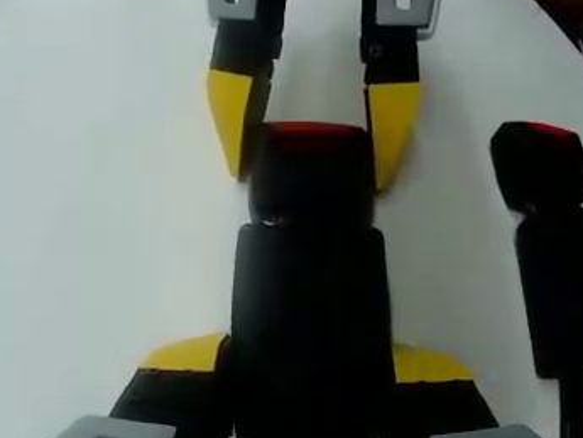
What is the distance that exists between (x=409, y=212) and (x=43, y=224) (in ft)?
0.606

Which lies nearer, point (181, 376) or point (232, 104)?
point (181, 376)

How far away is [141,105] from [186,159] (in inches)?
2.18

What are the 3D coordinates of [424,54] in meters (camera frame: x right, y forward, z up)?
(0.093, 0.216, 0.111)

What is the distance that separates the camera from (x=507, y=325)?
0.434 ft

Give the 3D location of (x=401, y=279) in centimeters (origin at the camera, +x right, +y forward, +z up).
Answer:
(4.6, 14.5, -2.6)

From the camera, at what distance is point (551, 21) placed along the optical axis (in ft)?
0.860

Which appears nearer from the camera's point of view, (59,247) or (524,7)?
(59,247)

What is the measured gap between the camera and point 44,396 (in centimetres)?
11.6

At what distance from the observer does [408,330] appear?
13.4 cm

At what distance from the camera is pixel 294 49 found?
215 mm

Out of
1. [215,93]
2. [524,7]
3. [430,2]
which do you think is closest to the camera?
[430,2]

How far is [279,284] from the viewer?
0.353ft

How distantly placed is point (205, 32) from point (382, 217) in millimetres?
180

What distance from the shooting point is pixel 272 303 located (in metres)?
0.105

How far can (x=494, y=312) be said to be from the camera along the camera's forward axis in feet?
0.446

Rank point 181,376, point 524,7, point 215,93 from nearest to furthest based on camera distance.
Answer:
1. point 181,376
2. point 215,93
3. point 524,7

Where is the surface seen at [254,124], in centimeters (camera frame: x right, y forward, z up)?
(-1.7, 16.0, 4.3)

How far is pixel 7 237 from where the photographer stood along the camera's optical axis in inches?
5.90

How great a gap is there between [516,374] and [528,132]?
0.114m

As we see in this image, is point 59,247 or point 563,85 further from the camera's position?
point 563,85

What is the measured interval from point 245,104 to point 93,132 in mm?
103

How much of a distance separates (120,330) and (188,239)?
5.1cm
